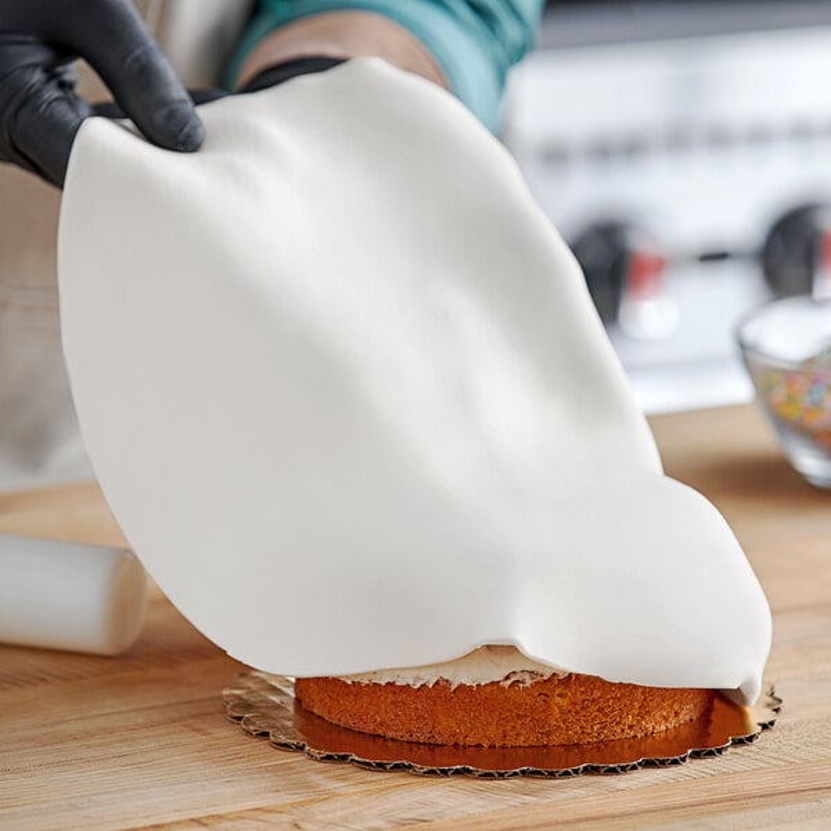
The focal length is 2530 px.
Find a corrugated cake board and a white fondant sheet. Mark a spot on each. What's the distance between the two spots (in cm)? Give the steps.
Corrugated cake board: at (423, 759), depth ≈ 93.1 cm
White fondant sheet: at (376, 403), depth ≈ 94.3 cm
Difference across the image ≈ 13.2 cm
Depth difference = 94.3 - 93.1 = 1.2 cm
Distance = √(difference across the image² + depth difference²) = √(13.2² + 1.2²) = 13.3 cm
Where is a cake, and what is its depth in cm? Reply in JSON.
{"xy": [499, 704], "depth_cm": 93.5}
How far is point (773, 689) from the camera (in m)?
0.992
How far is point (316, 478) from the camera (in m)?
0.939
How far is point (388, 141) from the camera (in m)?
1.035
